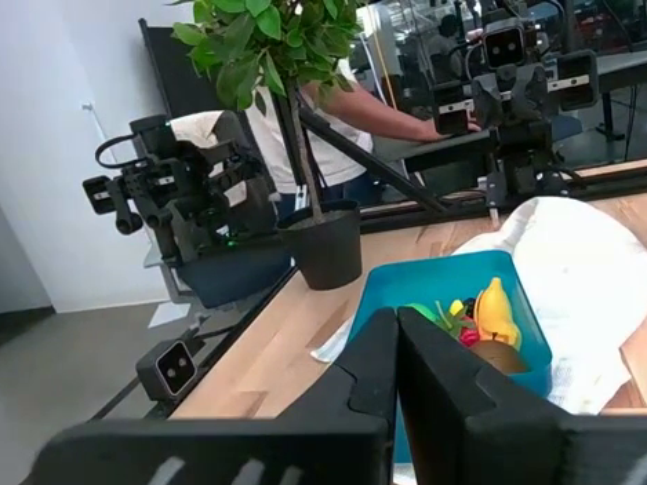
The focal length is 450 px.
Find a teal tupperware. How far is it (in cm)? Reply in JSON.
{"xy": [442, 280], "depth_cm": 42.1}
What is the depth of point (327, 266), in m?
0.60
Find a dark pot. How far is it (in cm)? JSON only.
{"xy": [323, 245], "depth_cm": 59.0}
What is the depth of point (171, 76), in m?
3.08
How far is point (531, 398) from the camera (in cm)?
6.3
